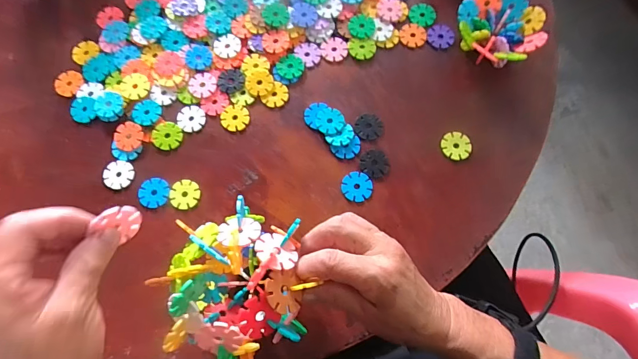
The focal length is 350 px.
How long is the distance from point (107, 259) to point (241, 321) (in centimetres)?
9.4

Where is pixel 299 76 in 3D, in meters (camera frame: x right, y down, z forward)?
(-0.023, -0.119, 0.410)

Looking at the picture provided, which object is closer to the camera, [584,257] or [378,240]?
[378,240]

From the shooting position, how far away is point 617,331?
32.6 centimetres

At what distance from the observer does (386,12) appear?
425 millimetres

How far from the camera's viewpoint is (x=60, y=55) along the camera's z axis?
424 mm

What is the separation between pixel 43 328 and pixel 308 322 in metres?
0.21

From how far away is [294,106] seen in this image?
0.40m

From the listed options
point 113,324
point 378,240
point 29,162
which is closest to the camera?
point 378,240

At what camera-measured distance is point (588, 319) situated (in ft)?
1.18

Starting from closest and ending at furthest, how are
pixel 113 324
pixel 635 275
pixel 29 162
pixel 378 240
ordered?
pixel 378 240, pixel 113 324, pixel 29 162, pixel 635 275

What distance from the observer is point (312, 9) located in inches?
16.76

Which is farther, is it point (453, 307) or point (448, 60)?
point (448, 60)

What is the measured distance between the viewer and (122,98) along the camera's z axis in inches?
15.78

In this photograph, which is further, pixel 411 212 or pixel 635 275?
pixel 635 275

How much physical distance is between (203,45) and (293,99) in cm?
12.7

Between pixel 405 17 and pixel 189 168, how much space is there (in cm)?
30.9

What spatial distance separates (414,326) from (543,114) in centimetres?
28.6

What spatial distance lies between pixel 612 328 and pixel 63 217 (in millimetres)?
458

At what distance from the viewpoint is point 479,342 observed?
26.2 cm

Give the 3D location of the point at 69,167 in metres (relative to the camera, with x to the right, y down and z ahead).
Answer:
(-0.271, -0.013, 0.386)

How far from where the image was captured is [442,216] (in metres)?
0.35

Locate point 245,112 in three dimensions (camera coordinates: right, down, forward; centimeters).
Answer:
(-8.3, -7.5, 40.1)
